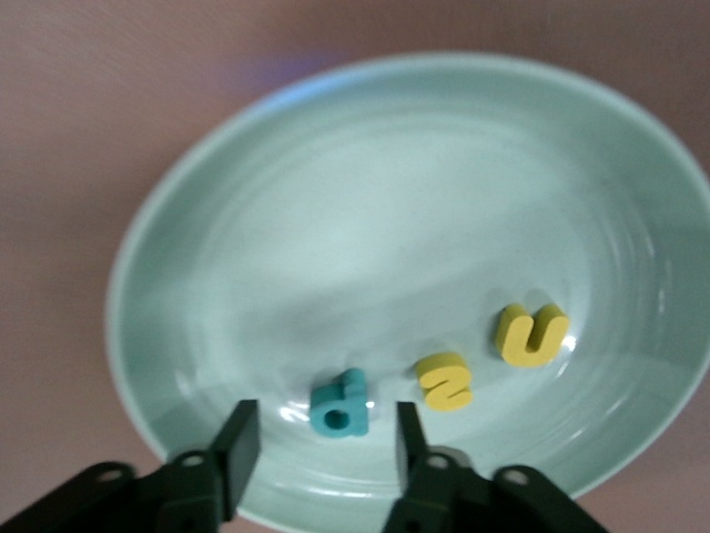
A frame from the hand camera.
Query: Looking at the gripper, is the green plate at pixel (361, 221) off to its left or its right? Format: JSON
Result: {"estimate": "right"}
